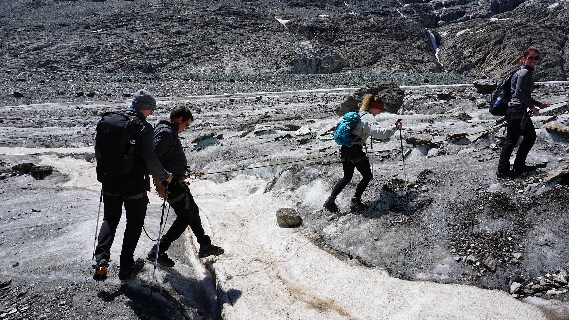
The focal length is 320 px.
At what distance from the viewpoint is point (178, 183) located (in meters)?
3.85

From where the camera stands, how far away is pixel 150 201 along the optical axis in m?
7.01

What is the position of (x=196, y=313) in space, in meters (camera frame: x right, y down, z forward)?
(-1.01, 1.75, 3.62)

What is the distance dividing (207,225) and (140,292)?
239 centimetres

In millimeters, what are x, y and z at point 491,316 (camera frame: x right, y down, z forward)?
(2089, 1575, 3199)

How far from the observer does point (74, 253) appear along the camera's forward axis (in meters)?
3.82

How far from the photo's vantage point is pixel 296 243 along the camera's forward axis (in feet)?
16.9

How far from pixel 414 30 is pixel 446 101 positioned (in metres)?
46.5

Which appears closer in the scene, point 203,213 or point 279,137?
point 203,213

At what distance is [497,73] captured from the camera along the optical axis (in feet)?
131

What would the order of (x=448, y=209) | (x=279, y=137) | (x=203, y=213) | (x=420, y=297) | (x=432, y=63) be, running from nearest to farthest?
1. (x=420, y=297)
2. (x=448, y=209)
3. (x=203, y=213)
4. (x=279, y=137)
5. (x=432, y=63)

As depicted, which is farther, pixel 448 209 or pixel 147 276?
pixel 448 209

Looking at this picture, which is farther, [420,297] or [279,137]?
[279,137]

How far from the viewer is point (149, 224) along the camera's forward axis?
17.2 feet

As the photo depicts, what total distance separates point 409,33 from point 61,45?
1936 inches

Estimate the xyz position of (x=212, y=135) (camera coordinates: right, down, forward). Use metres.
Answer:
(-2.48, -0.85, 10.90)

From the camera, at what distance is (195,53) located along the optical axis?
129ft

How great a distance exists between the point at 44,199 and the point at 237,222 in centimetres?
364

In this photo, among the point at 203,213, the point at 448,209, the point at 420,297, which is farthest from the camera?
the point at 203,213

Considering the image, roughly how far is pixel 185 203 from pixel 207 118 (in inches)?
464

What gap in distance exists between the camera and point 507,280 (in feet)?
11.7

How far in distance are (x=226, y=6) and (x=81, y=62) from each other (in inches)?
901

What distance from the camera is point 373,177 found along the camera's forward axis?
20.5 feet
